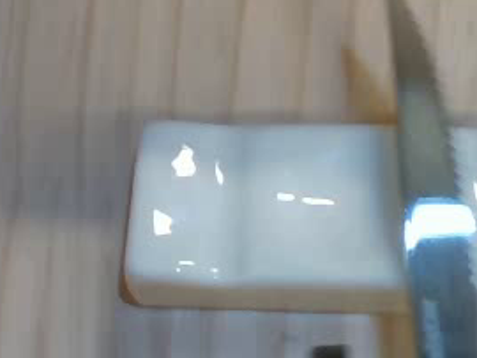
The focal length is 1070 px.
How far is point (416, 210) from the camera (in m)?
0.247
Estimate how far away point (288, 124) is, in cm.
26.2
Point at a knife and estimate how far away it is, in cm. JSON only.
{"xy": [439, 217], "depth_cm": 24.7}
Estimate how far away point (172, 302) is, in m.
0.262
